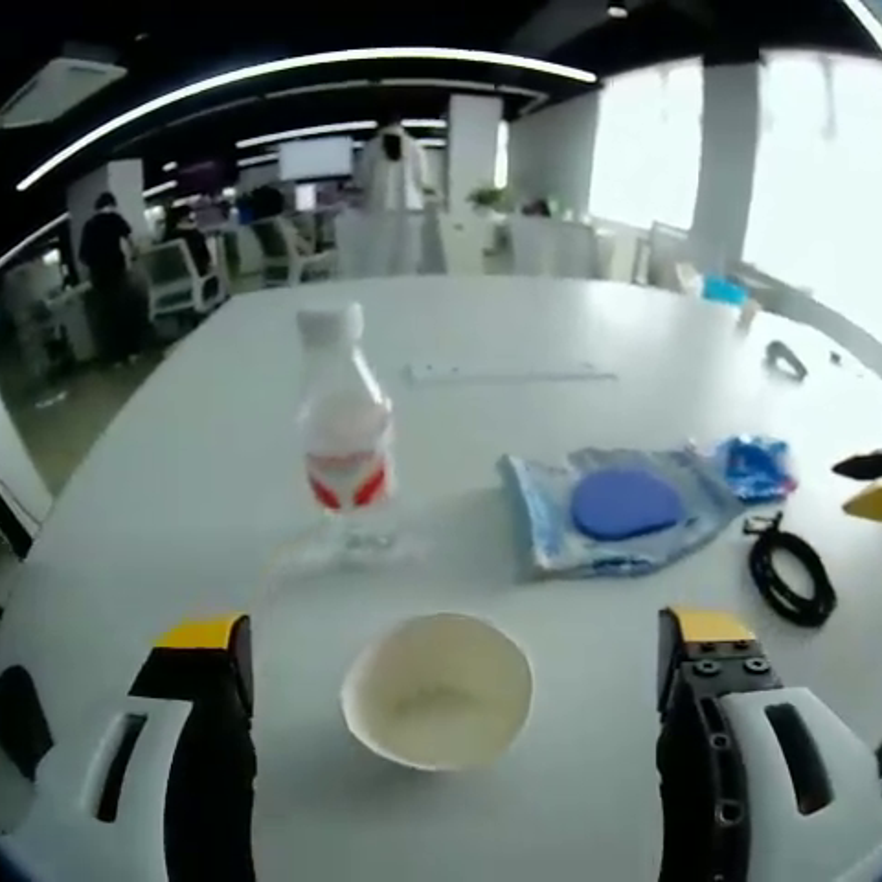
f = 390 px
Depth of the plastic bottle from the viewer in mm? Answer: 193 mm
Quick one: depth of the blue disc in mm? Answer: 299 mm
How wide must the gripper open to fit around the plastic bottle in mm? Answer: 49 mm
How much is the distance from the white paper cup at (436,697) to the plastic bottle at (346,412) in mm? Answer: 158 mm
